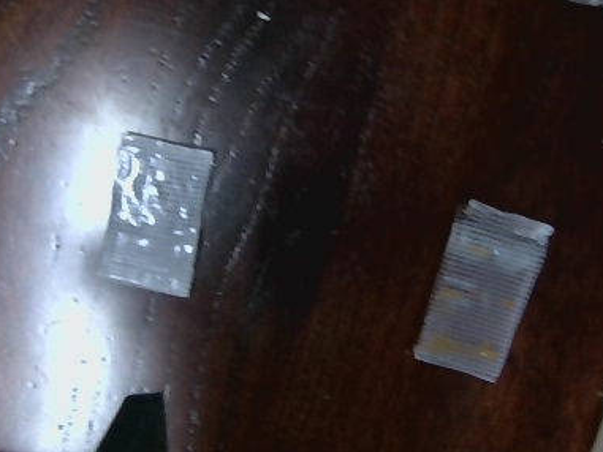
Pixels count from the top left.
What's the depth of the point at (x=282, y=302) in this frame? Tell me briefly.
258 mm or so.
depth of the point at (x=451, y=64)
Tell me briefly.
241 mm or so.
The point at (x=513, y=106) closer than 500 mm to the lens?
yes
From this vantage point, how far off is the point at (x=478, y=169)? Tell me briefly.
Around 249 mm.
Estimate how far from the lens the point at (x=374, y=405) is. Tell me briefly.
It's 267 mm away.
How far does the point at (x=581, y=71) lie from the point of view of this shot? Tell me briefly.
Depth: 242 mm.
